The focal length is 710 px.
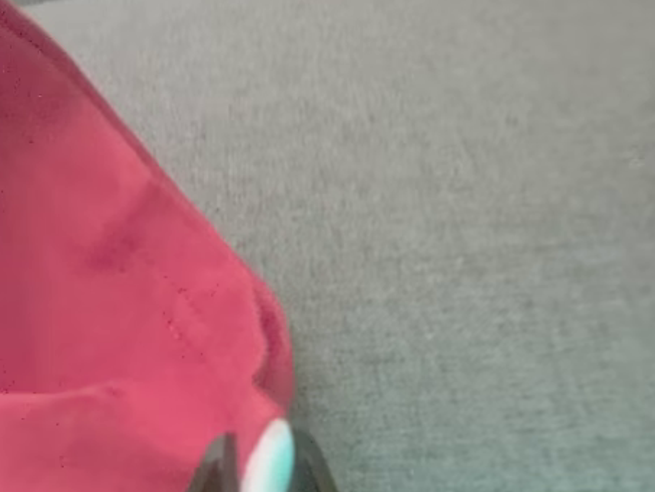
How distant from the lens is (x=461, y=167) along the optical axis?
160 mm

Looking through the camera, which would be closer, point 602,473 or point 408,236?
point 602,473

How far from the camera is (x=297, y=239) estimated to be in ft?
0.479

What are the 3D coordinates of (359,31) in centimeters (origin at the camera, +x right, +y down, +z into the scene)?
(0.8, -5.8, 21.7)

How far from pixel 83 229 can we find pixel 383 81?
0.098 m

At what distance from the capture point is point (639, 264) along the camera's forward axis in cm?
13.4

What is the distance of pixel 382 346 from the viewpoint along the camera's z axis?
0.404ft

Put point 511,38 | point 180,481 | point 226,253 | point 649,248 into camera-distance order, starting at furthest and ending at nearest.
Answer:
point 511,38
point 649,248
point 226,253
point 180,481

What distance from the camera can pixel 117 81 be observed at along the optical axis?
207mm

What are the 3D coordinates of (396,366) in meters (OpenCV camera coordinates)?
(0.012, 0.020, 0.120)

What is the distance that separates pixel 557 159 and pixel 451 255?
0.120 ft

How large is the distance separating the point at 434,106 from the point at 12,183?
0.331 feet

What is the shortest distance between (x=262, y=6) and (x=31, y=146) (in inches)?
5.49

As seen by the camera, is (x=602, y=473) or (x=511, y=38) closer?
(x=602, y=473)

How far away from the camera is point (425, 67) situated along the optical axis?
0.195 metres

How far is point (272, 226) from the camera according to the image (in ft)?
0.491

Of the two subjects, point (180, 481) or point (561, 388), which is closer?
point (180, 481)

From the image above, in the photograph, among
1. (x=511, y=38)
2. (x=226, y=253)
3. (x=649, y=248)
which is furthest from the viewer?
(x=511, y=38)

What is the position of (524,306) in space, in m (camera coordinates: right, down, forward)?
(0.034, 0.011, 0.128)

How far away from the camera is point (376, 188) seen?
0.156m

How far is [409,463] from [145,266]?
0.173 feet

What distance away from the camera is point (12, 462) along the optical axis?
0.091 meters
